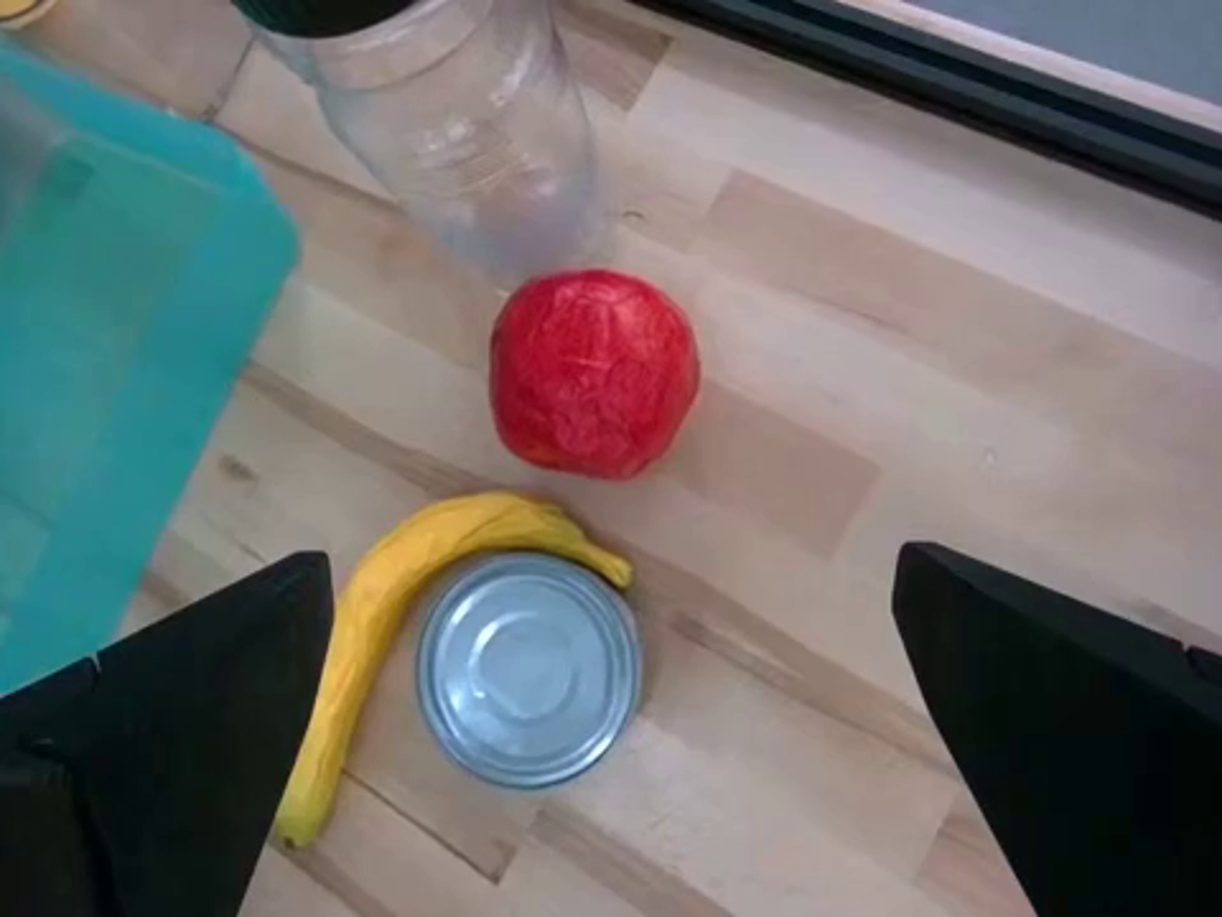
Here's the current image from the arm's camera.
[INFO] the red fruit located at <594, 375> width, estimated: 75 mm
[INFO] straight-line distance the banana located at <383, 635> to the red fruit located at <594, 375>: 141 mm
